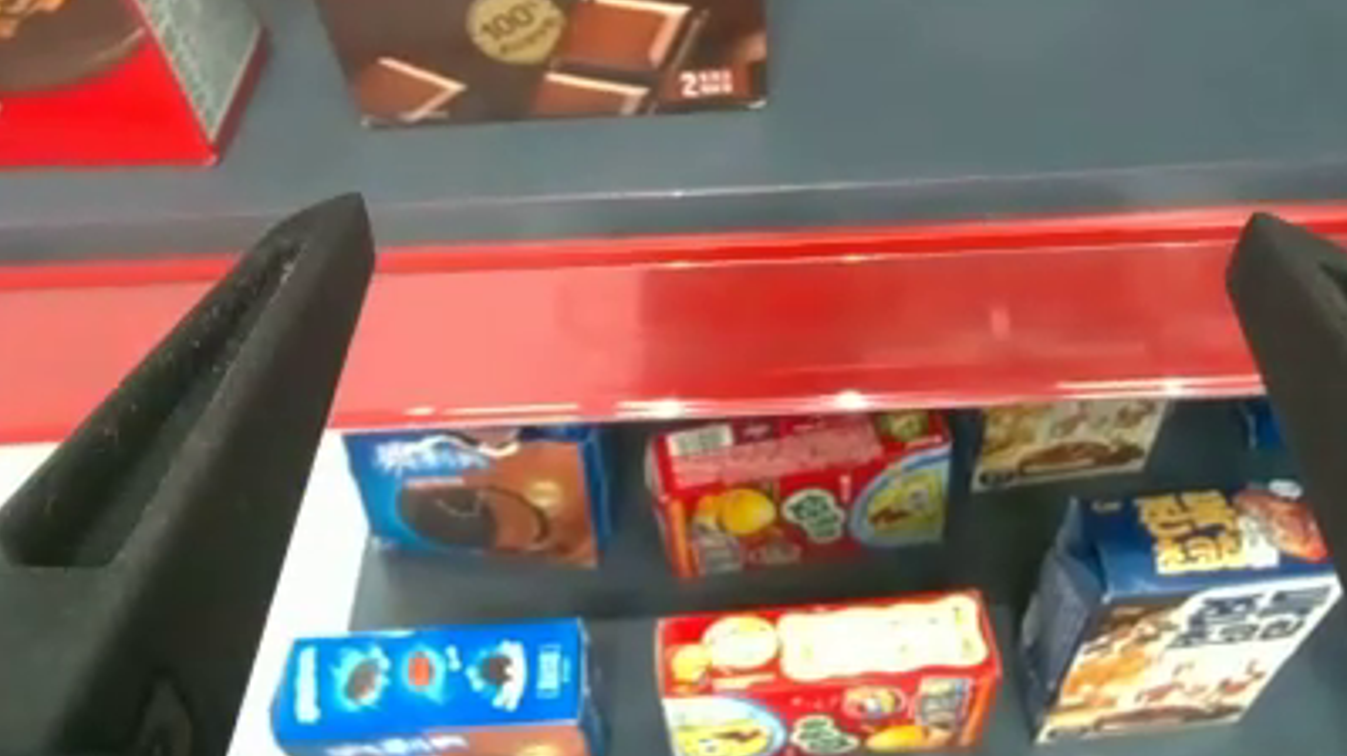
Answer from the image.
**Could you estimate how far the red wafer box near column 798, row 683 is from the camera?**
around 17.7 inches

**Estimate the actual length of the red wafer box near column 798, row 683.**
around 5.4 inches

